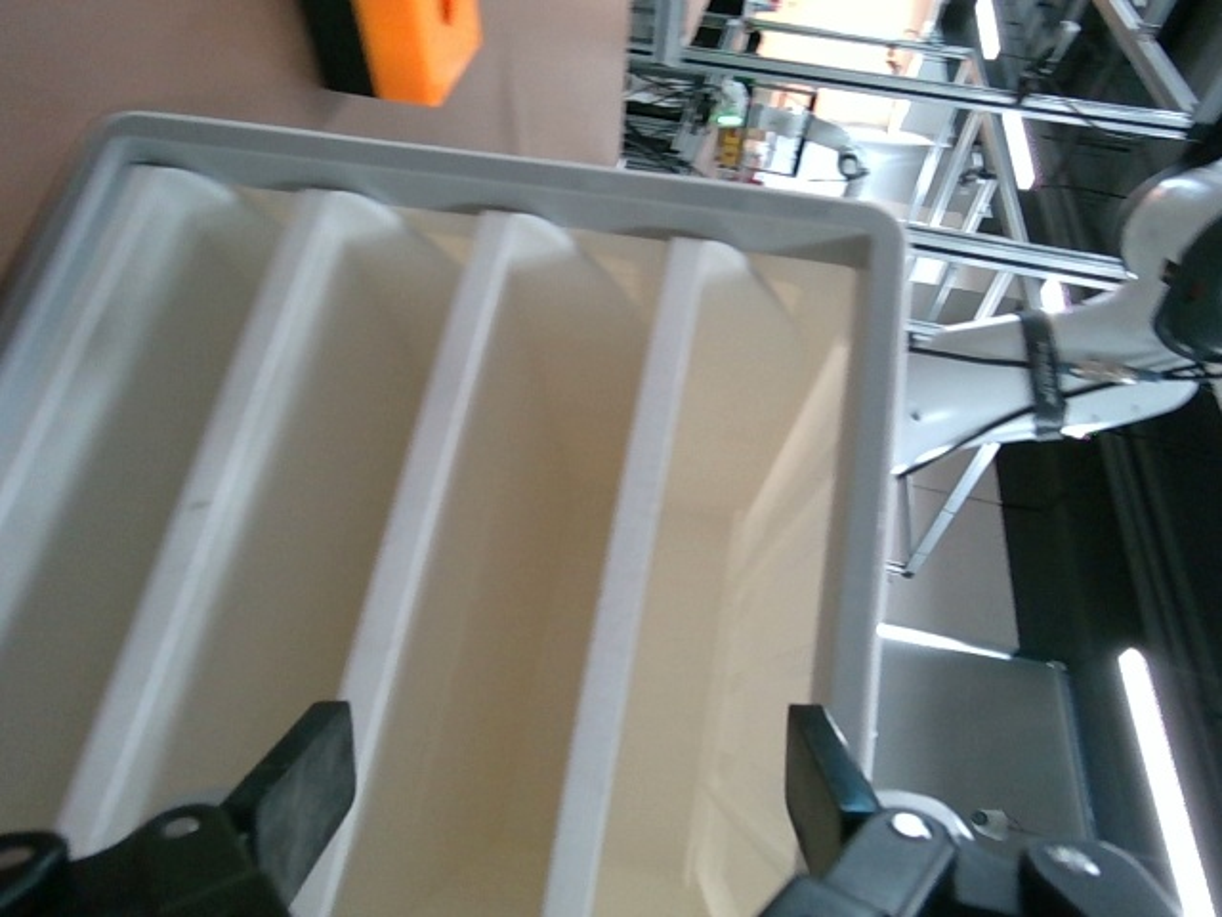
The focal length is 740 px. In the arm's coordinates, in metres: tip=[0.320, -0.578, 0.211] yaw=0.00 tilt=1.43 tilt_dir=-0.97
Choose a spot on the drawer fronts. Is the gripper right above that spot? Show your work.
Drawer fronts: at (564, 791)
Spot straight below the gripper: left of the image
Gap right in the image ≈ -0.005 m, ignoring height (the point only appears right of the landing spot because of the viewpoint)
Gap up in the image ≈ -0.039 m
Image right, in the arm's axes = (cos(yaw), sin(yaw)) = (cos(0.00), sin(0.00)) = (1.000, 0.000)
Image up, in the arm's axes = (-sin(yaw), cos(yaw)) = (0.000, 1.000)
Move = gap right · image right + gap up · image up = -0.005 · (1.000, 0.000) + (-0.039) · (0.000, 1.000) = (-0.005, -0.039) m
New position = tip + move = (0.320, -0.578) + (-0.005, -0.039) = (0.315, -0.617) m
Distance to move = √((-0.005)² + (-0.039)²) = 0.039 m
Lined up (within 0.02 m)? 0.039 ≥ 0.02, so no
